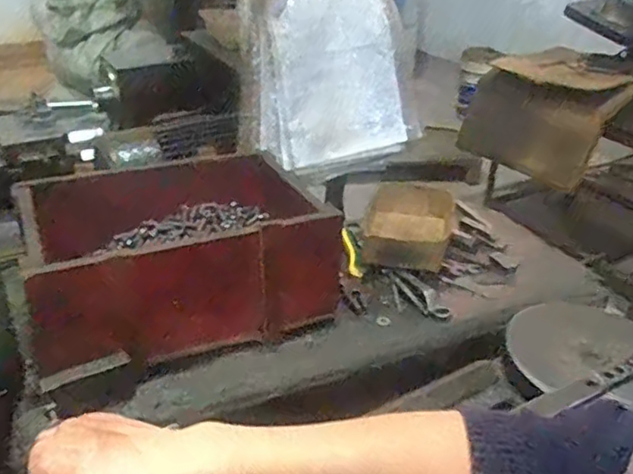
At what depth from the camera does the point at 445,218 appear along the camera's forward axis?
101.5 cm

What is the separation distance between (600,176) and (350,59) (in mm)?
1932

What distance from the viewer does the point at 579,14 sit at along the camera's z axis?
2.154 m

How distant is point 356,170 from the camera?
1.057 meters

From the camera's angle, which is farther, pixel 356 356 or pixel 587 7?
pixel 587 7

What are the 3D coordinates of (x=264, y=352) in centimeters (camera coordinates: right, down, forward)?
(-6.6, 14.4, 76.0)

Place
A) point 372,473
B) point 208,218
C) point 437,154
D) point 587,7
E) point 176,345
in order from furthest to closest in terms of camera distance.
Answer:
1. point 437,154
2. point 587,7
3. point 208,218
4. point 176,345
5. point 372,473

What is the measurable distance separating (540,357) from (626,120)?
188.6 cm

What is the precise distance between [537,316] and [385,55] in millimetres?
526

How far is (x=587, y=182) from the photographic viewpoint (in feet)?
8.701

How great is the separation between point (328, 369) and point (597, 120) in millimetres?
1932

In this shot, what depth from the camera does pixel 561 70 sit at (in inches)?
92.00

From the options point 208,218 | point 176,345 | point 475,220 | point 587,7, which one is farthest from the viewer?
point 587,7

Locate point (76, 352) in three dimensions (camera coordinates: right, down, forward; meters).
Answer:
(-0.264, 0.127, 0.660)

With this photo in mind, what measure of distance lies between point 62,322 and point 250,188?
351 millimetres

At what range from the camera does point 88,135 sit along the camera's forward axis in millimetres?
1450

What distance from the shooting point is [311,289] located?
82.0cm

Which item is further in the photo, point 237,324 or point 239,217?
point 239,217

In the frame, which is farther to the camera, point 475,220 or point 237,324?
point 475,220

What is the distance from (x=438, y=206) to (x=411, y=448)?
0.720 meters

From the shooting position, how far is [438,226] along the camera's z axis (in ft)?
3.324

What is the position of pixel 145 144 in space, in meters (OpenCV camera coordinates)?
(-0.293, -0.159, 1.020)

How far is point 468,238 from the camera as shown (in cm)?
99.3
